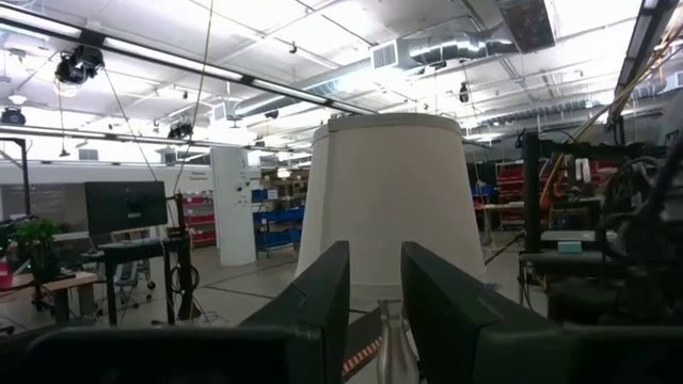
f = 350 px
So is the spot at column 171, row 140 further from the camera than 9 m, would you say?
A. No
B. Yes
A.

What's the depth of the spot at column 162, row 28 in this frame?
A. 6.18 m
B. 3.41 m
B.

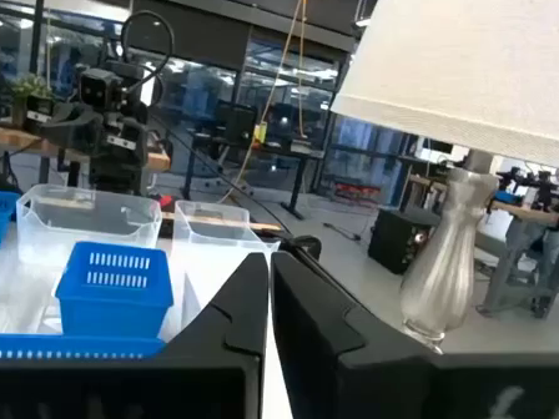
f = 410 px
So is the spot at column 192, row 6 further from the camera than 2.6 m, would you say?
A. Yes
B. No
A.

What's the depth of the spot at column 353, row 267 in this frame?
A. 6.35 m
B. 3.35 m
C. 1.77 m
B.

